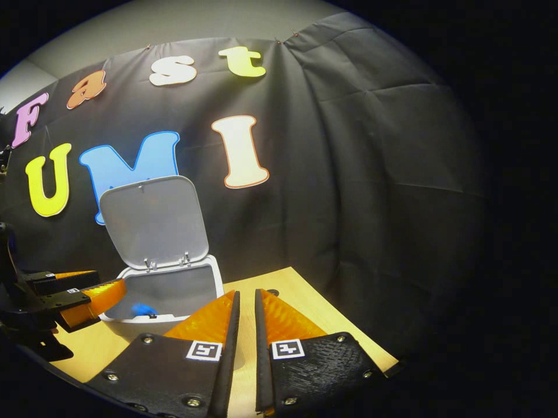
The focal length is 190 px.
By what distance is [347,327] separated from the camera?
1.312ft

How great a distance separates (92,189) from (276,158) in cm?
69.7

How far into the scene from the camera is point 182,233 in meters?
0.319

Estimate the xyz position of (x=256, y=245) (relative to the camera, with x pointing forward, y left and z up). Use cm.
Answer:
(68.9, 8.4, -15.6)

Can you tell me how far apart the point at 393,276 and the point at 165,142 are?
1017mm

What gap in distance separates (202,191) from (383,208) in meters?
0.650

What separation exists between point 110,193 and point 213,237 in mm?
421

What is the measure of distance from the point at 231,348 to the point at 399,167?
2.272ft

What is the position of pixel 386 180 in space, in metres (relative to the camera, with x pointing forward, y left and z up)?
(0.587, -0.395, 0.115)

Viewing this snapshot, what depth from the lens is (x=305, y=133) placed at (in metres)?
0.711

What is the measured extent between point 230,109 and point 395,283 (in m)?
1.003

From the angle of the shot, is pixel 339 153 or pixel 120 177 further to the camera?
pixel 339 153

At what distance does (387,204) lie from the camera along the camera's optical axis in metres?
0.604

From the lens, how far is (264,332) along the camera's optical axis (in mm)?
75

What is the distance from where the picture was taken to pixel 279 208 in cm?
71.0

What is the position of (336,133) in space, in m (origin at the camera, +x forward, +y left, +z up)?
(0.691, -0.248, 0.349)

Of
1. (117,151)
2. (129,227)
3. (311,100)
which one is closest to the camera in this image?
(129,227)

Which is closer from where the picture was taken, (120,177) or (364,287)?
(120,177)

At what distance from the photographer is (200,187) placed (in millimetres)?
571

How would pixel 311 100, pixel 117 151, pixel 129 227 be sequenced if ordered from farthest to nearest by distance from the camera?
pixel 311 100 > pixel 117 151 > pixel 129 227

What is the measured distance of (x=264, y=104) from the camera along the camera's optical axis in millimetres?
630

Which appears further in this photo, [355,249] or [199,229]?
[355,249]

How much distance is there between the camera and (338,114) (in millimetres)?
651
